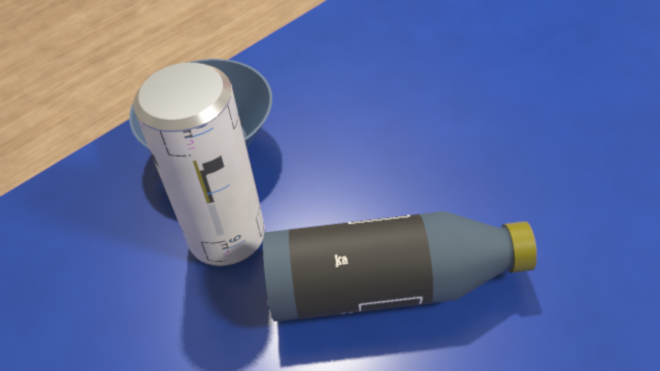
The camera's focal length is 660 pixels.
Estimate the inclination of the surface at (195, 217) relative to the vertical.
about 0 deg

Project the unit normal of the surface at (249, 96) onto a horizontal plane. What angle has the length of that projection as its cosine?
about 31 deg

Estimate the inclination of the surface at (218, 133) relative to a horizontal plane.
about 90 deg

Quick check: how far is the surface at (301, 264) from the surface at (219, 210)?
about 2.4 inches

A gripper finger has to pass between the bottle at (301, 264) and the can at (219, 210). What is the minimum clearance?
about 0.6 inches

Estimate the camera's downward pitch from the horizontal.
about 50 deg

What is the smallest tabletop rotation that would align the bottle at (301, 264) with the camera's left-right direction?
about 6 deg

